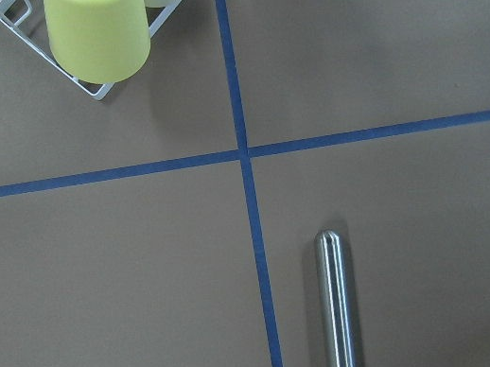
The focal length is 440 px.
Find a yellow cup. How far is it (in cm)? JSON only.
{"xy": [96, 21], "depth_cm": 27.6}
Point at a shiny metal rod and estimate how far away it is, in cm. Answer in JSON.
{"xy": [330, 257], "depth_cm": 38.8}
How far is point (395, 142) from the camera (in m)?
0.407
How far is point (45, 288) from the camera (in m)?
0.411
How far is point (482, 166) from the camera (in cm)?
40.4
